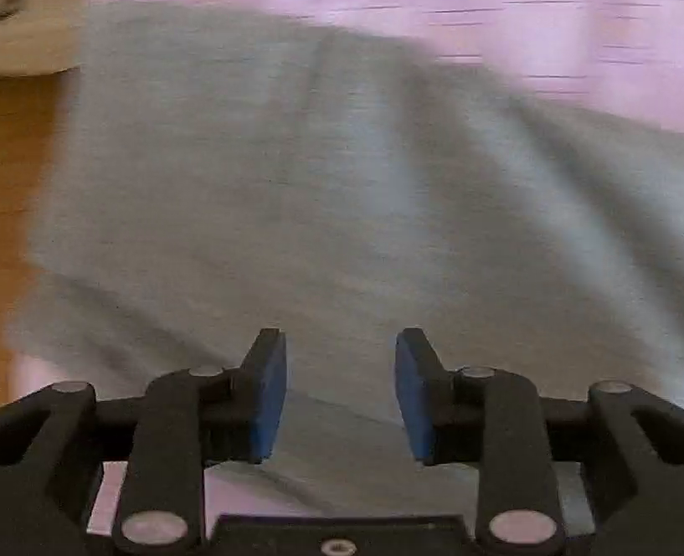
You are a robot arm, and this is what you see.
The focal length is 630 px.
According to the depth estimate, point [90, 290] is 0.262 m from the camera.
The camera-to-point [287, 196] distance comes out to 0.263 m.
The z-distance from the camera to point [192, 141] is 0.275 m.
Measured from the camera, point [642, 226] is 0.235 m away.
